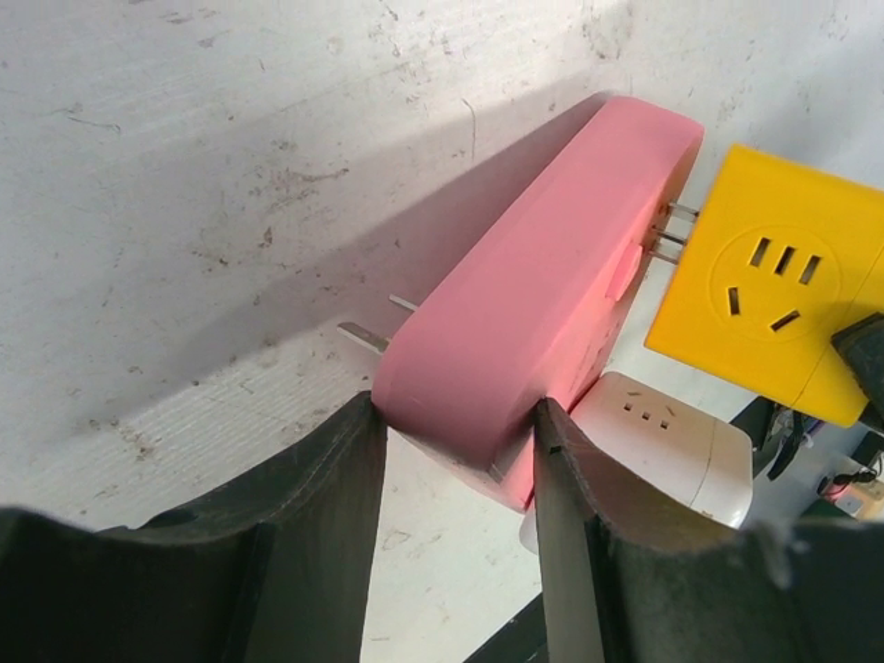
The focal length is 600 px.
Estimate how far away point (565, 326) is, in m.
0.135
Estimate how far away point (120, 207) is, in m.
0.123
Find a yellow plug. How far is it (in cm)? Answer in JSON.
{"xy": [817, 252], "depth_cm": 14.7}
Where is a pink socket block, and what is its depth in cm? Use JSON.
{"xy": [504, 341], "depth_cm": 13.0}
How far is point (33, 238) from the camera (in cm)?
11.6
